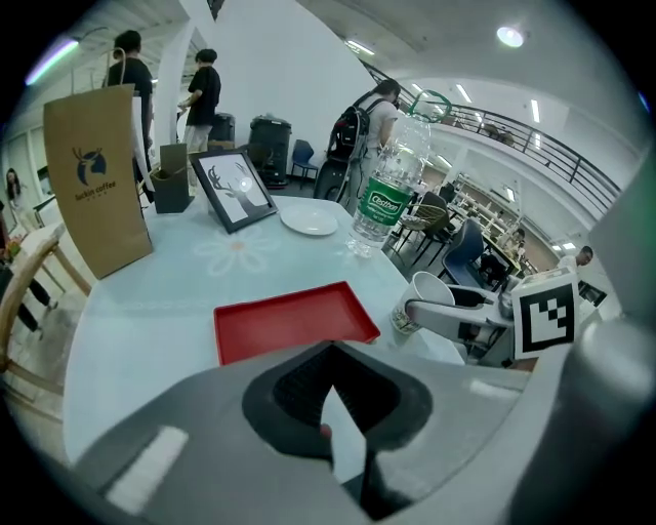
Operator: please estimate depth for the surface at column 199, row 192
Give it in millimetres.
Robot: 286 millimeters
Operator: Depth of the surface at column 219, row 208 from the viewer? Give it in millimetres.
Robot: 262 millimeters
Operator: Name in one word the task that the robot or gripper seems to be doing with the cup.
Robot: Grasping
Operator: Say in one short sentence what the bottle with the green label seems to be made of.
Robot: The bottle seems to be made of clear plastic.
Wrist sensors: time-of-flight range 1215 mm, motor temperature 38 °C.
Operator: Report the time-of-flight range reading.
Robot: 1215 mm
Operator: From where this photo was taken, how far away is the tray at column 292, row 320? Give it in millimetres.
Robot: 194 millimeters
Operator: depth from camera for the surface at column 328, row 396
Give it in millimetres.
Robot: 139 millimeters
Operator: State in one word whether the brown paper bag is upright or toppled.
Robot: Upright
